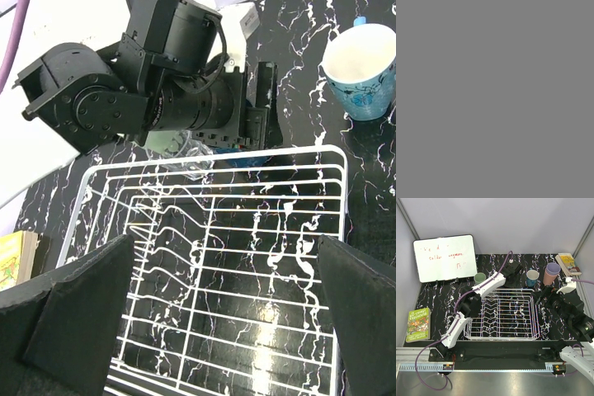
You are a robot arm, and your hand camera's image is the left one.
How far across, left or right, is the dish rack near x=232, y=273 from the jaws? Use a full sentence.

The left/right gap between the gripper fingers and the dish rack near x=232, y=273 measures 1.0 cm to the right.

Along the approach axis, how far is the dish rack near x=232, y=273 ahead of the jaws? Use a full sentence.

The along-axis distance from the fingertips to the dish rack near x=232, y=273 works out to 13.8 cm.

